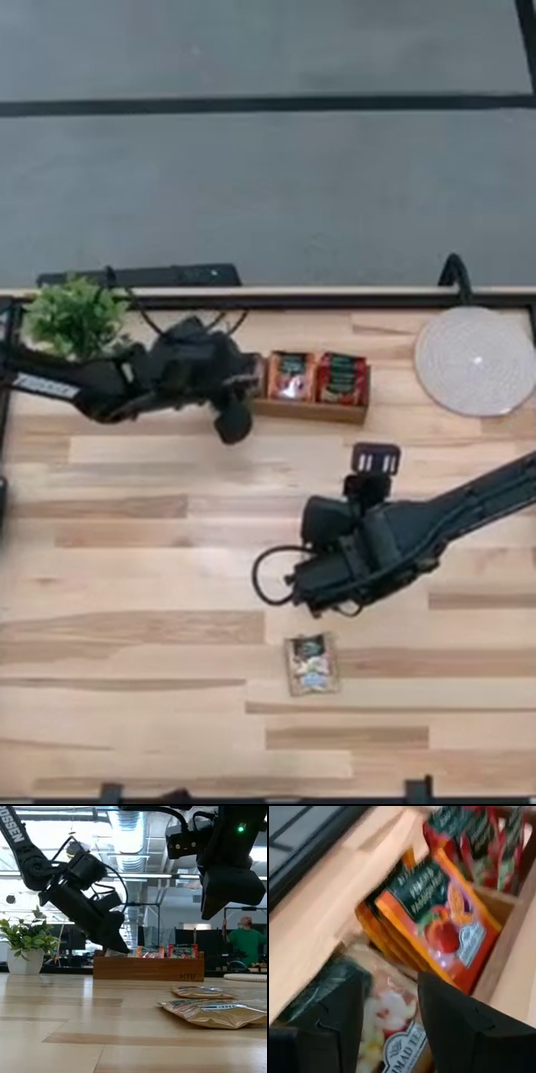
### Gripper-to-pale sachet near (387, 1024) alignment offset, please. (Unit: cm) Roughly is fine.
Move the gripper 0 centimeters to the left and 2 centimeters down.

